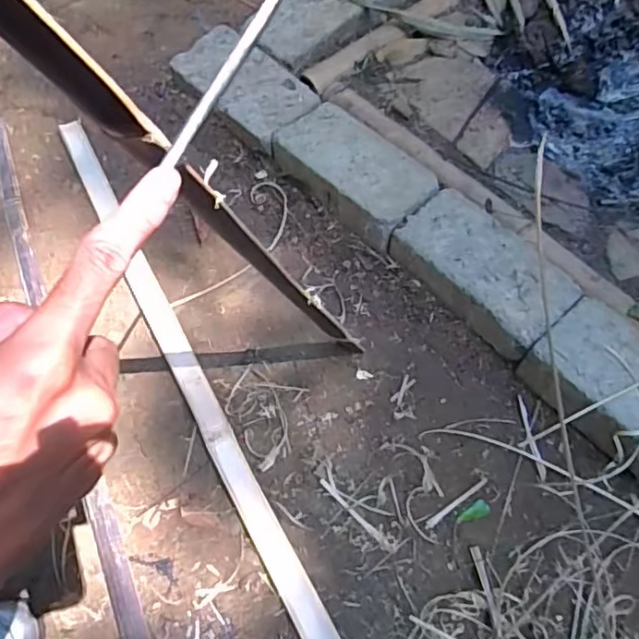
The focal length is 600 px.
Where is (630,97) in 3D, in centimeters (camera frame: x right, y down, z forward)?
(50.1, -35.8, 96.3)

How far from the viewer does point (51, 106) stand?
0.880 meters

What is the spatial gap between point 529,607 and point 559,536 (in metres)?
0.080

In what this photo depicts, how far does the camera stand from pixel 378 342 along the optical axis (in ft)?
2.376

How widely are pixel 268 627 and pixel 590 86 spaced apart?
0.910 metres

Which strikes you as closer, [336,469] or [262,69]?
[336,469]

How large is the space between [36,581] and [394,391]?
41.9cm

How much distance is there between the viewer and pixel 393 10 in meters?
0.916

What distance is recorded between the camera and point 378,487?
0.634 meters

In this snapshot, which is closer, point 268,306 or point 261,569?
point 261,569

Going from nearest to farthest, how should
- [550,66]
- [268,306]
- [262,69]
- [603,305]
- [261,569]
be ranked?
[261,569], [603,305], [268,306], [262,69], [550,66]

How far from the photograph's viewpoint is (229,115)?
2.645 ft

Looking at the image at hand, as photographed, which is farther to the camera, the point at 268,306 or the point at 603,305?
the point at 268,306

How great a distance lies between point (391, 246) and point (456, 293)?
0.321ft

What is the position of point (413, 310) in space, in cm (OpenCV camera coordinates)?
(11.4, -1.1, 72.9)

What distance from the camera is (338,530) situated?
62.1 cm

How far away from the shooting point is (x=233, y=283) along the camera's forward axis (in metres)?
0.756

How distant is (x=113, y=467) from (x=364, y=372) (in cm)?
29.8

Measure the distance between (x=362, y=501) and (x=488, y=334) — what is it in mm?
244

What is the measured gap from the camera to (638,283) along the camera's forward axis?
0.703 metres

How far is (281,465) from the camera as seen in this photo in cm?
65.1

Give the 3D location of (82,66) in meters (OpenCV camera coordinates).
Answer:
(-0.085, -0.090, 0.214)

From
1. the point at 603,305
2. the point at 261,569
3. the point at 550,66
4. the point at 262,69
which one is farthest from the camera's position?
the point at 550,66
